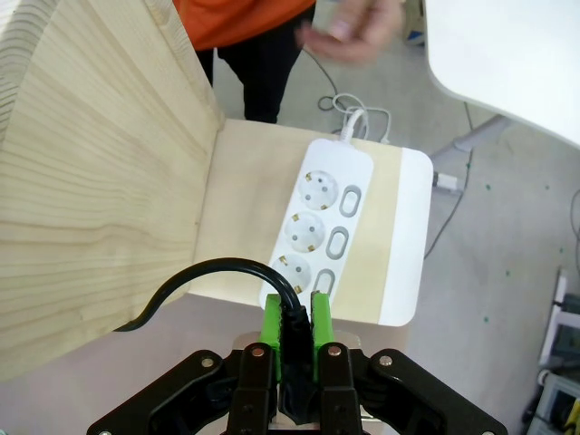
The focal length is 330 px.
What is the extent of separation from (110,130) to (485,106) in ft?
1.696

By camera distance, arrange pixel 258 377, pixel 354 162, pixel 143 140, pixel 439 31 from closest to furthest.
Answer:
pixel 258 377 < pixel 143 140 < pixel 354 162 < pixel 439 31

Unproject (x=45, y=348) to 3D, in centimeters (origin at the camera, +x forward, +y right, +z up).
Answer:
(10.6, -10.5, -5.3)

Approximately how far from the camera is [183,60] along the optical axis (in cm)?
20.4

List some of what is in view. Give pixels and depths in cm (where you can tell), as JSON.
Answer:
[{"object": "white power strip", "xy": [331, 227], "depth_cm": 30.7}, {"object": "cable", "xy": [207, 266]}]

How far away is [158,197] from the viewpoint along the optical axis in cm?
21.9

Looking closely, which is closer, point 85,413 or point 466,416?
point 466,416

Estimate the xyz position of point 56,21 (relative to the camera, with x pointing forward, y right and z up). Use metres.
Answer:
(0.078, -0.083, 0.072)

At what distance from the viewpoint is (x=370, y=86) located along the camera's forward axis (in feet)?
4.420

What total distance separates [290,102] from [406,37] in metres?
0.679

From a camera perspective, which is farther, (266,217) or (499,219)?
(499,219)

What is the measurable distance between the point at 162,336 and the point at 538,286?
5.505 feet

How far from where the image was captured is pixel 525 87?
0.433 m

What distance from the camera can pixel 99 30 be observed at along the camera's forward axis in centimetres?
10.6

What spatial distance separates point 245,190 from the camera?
0.347m

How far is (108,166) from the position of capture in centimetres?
14.6

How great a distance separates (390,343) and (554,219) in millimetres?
1559

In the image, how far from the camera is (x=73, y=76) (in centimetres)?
10.1
